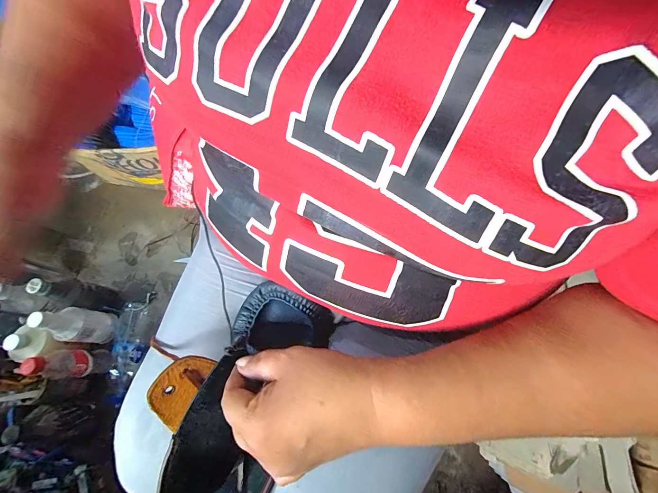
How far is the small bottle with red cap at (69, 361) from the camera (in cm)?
60.1
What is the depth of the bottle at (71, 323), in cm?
63.0
